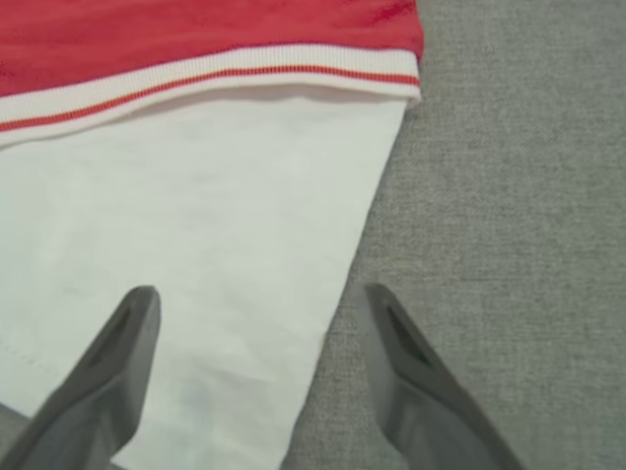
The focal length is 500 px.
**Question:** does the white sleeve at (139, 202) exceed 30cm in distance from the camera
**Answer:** No.

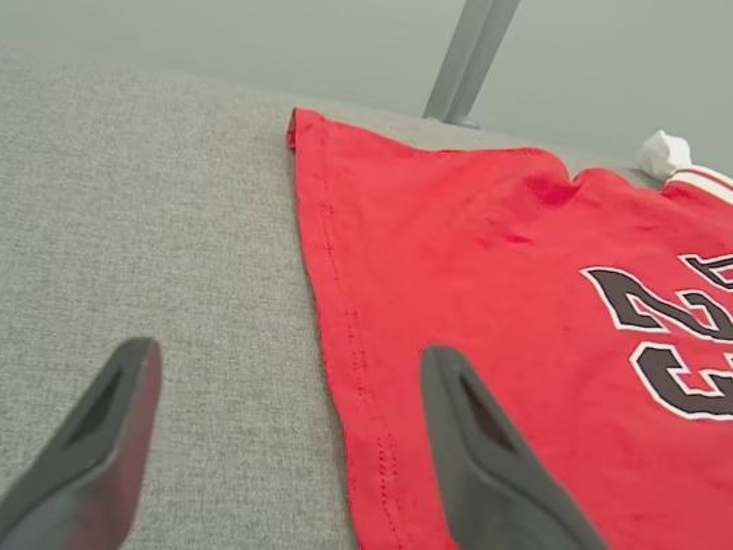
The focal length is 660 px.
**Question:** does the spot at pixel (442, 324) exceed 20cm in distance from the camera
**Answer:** Yes.

